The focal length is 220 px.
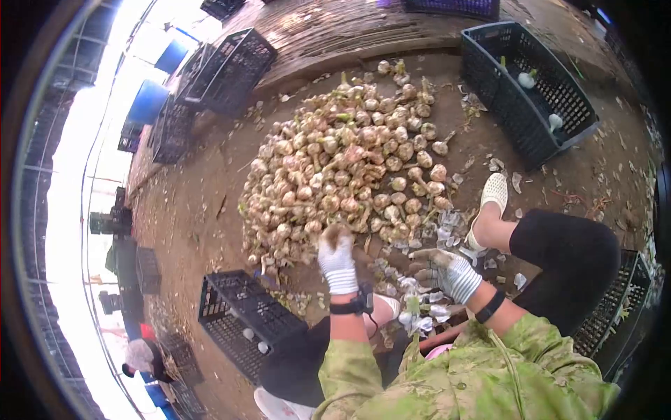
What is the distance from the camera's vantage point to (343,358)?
12.40 inches

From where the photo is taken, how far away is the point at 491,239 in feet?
1.62

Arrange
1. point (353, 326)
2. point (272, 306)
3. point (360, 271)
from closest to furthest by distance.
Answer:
1. point (353, 326)
2. point (360, 271)
3. point (272, 306)

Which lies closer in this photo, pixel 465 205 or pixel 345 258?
pixel 345 258

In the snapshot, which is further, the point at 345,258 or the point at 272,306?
the point at 272,306

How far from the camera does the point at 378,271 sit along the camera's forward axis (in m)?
0.68

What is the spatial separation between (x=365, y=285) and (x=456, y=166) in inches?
18.06

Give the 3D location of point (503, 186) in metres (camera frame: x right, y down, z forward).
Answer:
(0.474, -0.085, 0.507)

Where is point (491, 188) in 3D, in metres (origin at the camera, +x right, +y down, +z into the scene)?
(0.427, -0.076, 0.517)

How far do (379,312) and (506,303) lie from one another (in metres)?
0.38

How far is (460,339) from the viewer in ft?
1.06

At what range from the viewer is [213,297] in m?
0.80

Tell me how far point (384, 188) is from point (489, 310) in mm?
494

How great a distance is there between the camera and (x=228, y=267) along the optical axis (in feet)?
3.19

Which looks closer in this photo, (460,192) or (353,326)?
(353,326)

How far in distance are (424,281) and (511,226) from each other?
1.050 feet

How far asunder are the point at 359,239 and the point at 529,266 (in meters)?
0.60

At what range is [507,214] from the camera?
0.55 metres

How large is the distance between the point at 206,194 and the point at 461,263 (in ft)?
4.24

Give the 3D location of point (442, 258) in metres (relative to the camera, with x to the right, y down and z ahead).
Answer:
(0.174, 0.077, 0.348)

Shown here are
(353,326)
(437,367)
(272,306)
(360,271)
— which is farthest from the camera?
(272,306)

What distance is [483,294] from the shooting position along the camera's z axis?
29.4 centimetres

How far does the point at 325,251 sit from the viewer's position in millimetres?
409
